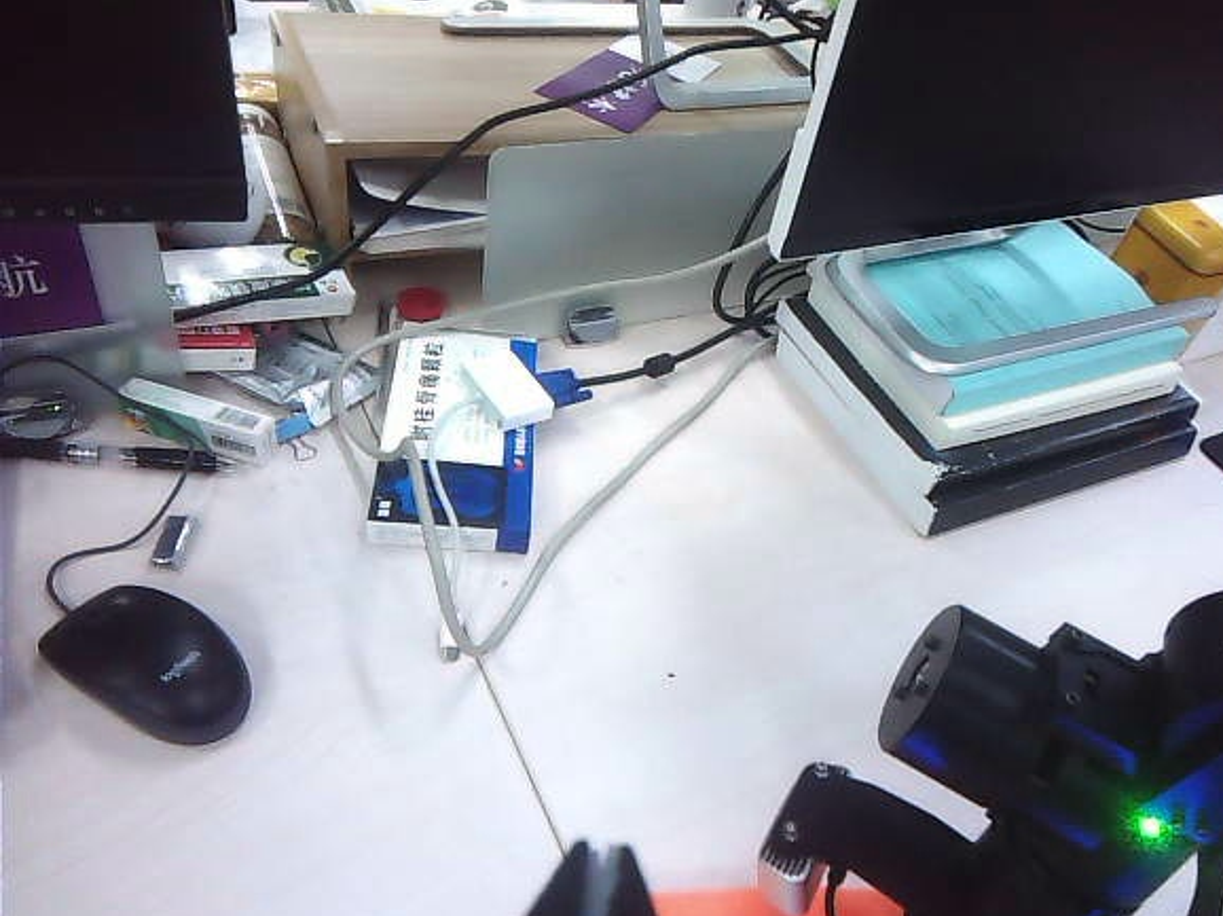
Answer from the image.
**Question:** Making a two-panel strip of the monitor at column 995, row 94 and the black mouse arranged as they are in the photo, which panel goes on the left, the monitor or the black mouse? Return JSON.
**Answer:** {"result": "the black mouse"}

**Question:** Splitting the image down the middle and listing items per half, on which half's list, right or left, does the monitor not appear? Return JSON.
**Answer:** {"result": "left"}

